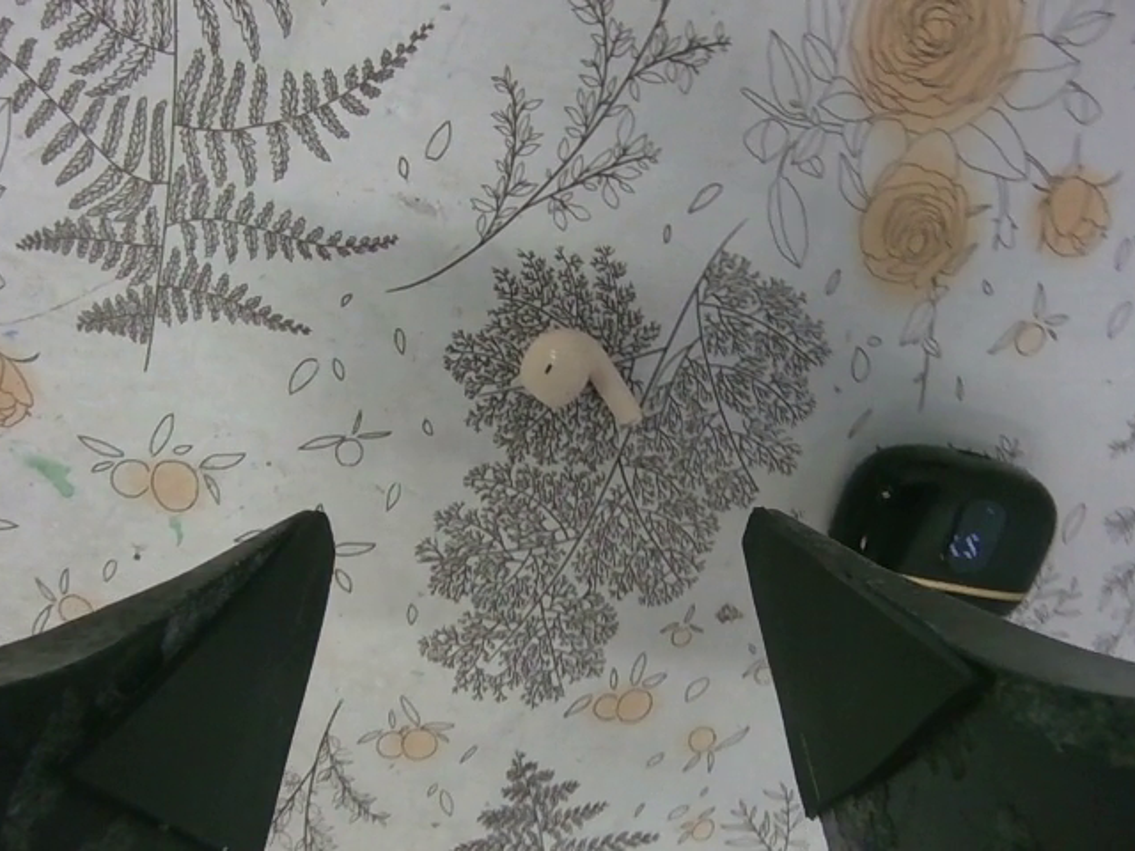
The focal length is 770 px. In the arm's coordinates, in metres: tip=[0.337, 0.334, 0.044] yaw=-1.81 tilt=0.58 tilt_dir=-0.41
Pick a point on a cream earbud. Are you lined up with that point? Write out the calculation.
Cream earbud: at (568, 362)
Going straight down, the gripper lands at: (521, 461)
Gap right in the picture ≈ 0.010 m
Gap up in the picture ≈ 0.025 m
Picture right, in the arm's axes = (cos(yaw), sin(yaw)) = (cos(-1.81), sin(-1.81)) = (-0.237, -0.972)
Picture up, in the arm's axes = (-sin(yaw), cos(yaw)) = (0.972, -0.237)
Move = gap right · picture right + gap up · picture up = 0.010 · (-0.237, -0.972) + 0.025 · (0.972, -0.237) = (0.022, -0.016) m
New position = tip + move = (0.337, 0.334) + (0.022, -0.016) = (0.359, 0.318) m
Length of the move = √(0.022² + (-0.016)²) = 0.027 m
Lined up (within 0.02 m)? 0.027 ≥ 0.02, so no
